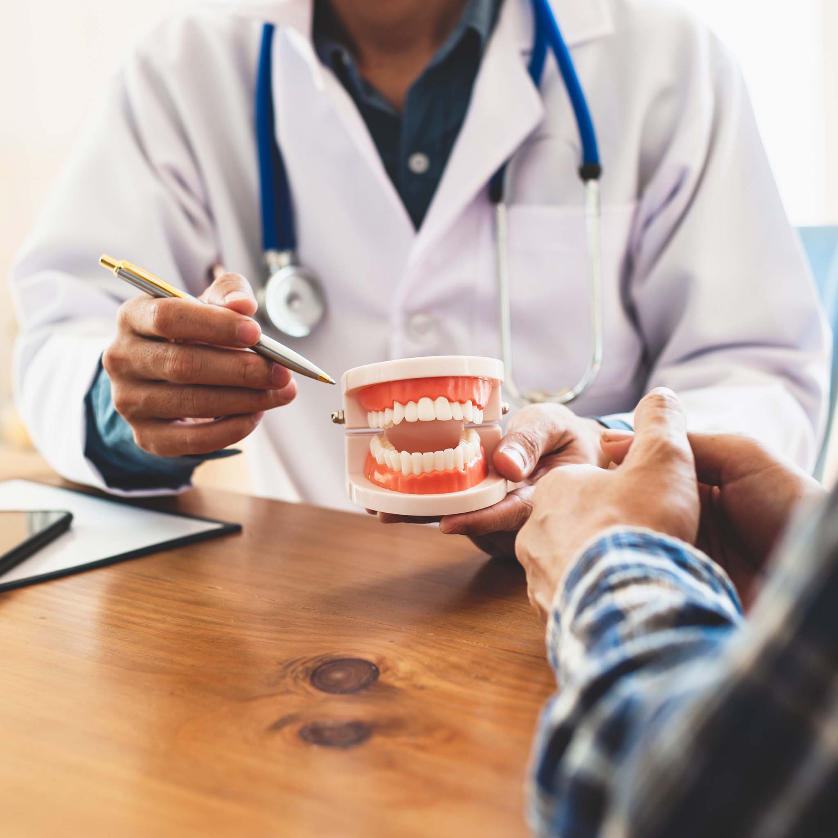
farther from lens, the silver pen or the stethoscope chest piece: stethoscope chest piece
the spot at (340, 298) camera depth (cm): 87.4
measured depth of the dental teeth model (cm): 57.3
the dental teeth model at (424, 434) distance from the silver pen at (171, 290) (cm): 14.4
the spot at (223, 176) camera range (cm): 89.6
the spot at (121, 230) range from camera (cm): 84.8
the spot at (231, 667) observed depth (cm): 48.8
